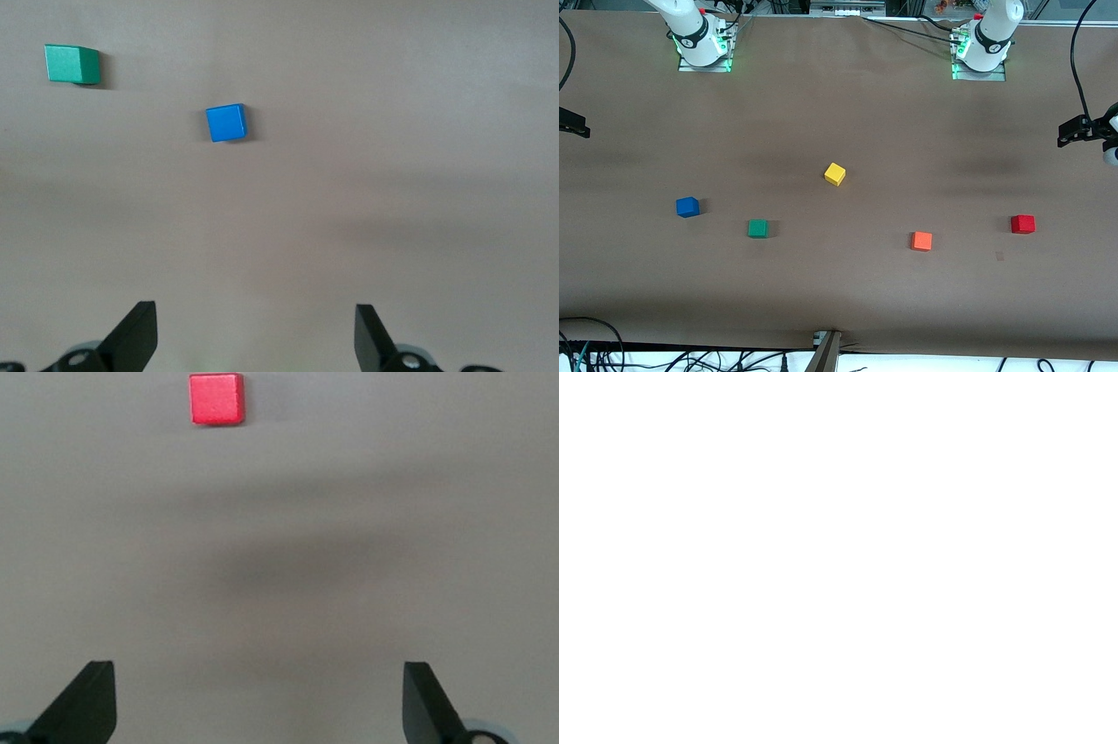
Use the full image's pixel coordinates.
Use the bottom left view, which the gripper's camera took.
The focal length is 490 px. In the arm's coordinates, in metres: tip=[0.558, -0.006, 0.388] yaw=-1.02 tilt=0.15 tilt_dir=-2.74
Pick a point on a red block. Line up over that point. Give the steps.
Red block: at (216, 397)
Spot straight below the gripper: (289, 462)
Error right in the image ≈ -0.071 m
Error up in the image ≈ 0.076 m
Image right, in the arm's axes = (cos(yaw), sin(yaw)) = (cos(-1.02), sin(-1.02)) = (0.523, -0.852)
Image up, in the arm's axes = (-sin(yaw), cos(yaw)) = (0.852, 0.523)
Move = error right × image right + error up × image up = -0.071 × (0.523, -0.852) + 0.076 × (0.852, 0.523) = (0.028, 0.100) m
Target = tip + move = (0.558, -0.006) + (0.028, 0.100) = (0.586, 0.094) m
Distance to move = √(0.028² + 0.100²) = 0.104 m
Lined up before the move (within 0.02 m)? 0.104 ≥ 0.02, so no
